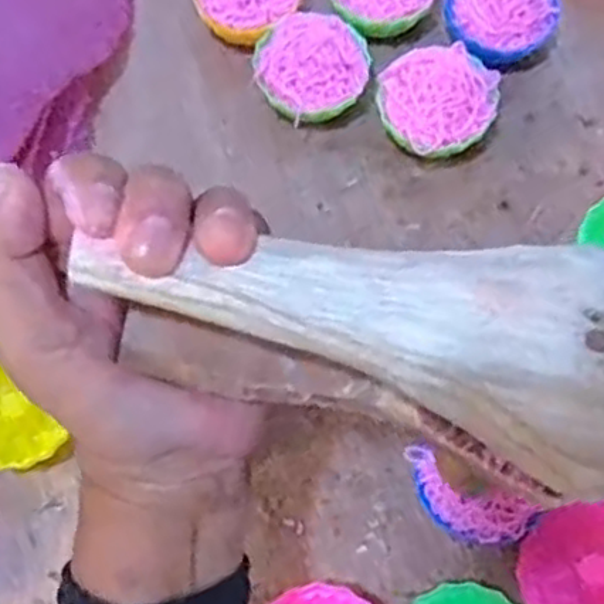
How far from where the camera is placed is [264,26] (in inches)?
18.92

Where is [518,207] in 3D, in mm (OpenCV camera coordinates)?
(114, -49, 462)

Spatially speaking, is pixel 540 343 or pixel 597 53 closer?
pixel 540 343

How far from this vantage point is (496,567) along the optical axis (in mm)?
385

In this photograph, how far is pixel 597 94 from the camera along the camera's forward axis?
0.50 metres

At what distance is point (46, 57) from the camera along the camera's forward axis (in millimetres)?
478

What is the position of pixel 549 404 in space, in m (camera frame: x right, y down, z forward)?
(0.065, 0.027, 0.226)

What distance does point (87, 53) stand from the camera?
484mm

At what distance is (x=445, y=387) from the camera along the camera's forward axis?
0.747 feet

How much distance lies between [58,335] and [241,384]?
0.184 feet

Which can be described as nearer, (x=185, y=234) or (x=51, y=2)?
(x=185, y=234)

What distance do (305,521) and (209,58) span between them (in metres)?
0.27

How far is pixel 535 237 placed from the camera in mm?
455

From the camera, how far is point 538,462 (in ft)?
0.74

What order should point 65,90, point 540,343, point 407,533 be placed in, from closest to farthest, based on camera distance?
point 540,343, point 407,533, point 65,90

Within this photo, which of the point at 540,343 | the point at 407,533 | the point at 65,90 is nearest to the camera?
the point at 540,343

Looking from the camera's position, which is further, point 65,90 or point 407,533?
point 65,90

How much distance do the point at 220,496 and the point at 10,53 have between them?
12.09 inches

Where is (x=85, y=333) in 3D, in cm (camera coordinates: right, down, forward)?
(-6.5, 1.0, 26.1)

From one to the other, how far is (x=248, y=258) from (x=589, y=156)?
308mm

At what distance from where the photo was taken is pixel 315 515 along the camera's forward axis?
0.40 metres

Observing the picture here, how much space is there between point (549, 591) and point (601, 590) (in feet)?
0.07

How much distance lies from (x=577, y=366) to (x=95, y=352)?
13.9cm
